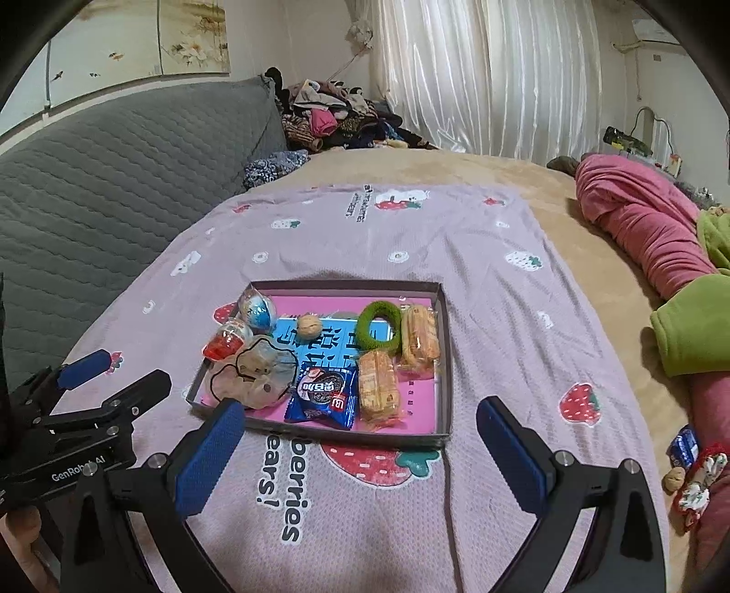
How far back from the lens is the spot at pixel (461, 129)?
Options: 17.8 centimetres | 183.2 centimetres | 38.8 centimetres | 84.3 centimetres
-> 183.2 centimetres
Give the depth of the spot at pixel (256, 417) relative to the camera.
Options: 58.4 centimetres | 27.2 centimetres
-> 27.2 centimetres
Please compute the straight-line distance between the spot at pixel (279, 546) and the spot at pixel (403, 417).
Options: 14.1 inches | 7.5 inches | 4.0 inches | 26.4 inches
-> 7.5 inches
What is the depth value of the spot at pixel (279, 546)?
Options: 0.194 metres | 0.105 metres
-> 0.194 metres
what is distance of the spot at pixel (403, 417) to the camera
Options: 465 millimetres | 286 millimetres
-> 286 millimetres
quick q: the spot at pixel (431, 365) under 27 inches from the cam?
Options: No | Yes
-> Yes
